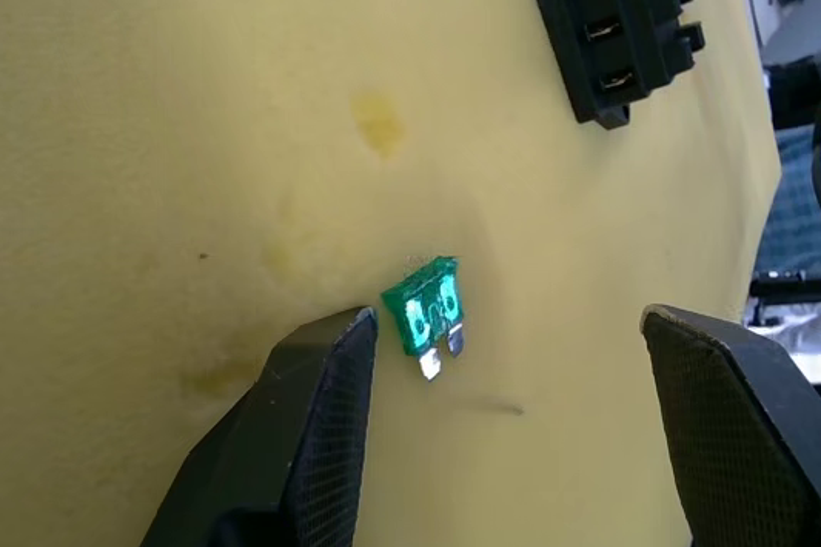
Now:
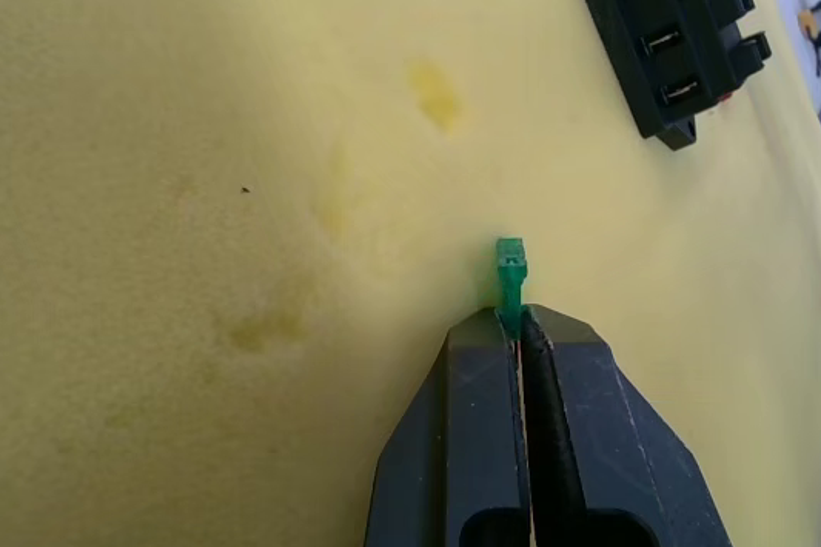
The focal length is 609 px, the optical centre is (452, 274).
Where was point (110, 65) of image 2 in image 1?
[73, 156]
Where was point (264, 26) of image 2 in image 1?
[214, 85]
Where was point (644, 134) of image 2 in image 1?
[580, 119]
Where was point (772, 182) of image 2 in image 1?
[703, 138]
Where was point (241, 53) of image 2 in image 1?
[193, 117]
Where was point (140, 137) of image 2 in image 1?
[106, 222]
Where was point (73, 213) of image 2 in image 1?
[52, 306]
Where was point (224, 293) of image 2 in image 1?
[188, 354]
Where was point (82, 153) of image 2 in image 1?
[55, 248]
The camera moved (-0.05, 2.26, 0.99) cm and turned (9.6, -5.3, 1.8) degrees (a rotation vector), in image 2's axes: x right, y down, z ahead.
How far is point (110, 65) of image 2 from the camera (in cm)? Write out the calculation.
Match in image 1: (73, 156)
Lens distortion: small
Corrected for the turn = (73, 156) rotated by (-9.6, 5.3, -1.8) degrees = (151, 273)
Disparity in y = 273 - 65 = 208 px
Pixels from centre = 273 - 274 = -1 px
Depth = (focal length · move down - pixels from centre · move ahead) / disparity = (609 · 2.26 - (-1) · 0.99) / 208 = (1376.34 - (-0.99)) / 208 = 1377.33 / 208 = 6.6 cm
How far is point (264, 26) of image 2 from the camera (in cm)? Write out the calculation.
Match in image 1: (214, 85)
Lens distortion: small
Corrected for the turn = (214, 85) rotated by (-9.6, 5.3, -1.8) degrees = (280, 202)
Disparity in y = 202 - 26 = 176 px
Pixels from centre = 202 - 274 = -72 px
Depth = (focal length · move down - pixels from centre · move ahead) / disparity = (609 · 2.26 - (-72) · 0.99) / 176 = (1376.34 - (-71.28)) / 176 = 1447.62 / 176 = 8.2 cm
